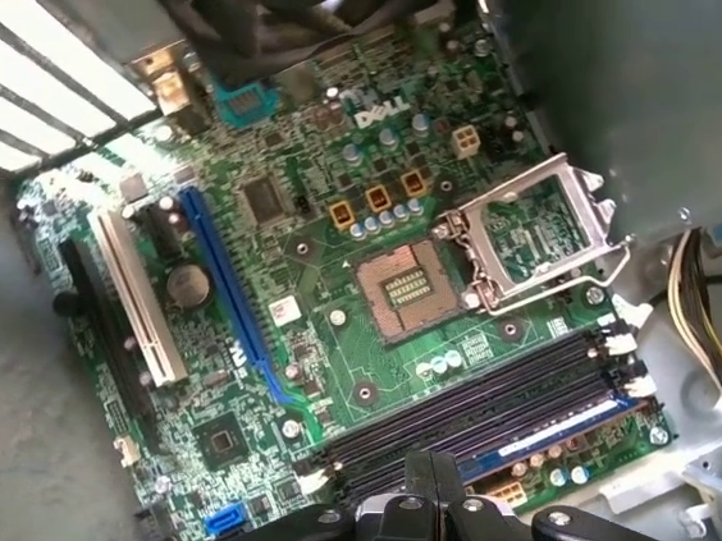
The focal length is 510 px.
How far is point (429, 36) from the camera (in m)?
0.245
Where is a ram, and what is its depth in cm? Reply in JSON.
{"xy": [554, 434], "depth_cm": 20.9}
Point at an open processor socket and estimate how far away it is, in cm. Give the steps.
Position in the image: (401, 285)
Opposite edges: (391, 252), (424, 329)
Apparent size = √((424 − 391)² + (329 − 252)²) = 84 px
Physical size ≈ 4.0 cm
Distance from the camera = focal length × physical size / apparent size = 510 × 4.0 / 84 = 24.3 cm
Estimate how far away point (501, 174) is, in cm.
24.4
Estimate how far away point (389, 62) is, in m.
0.247
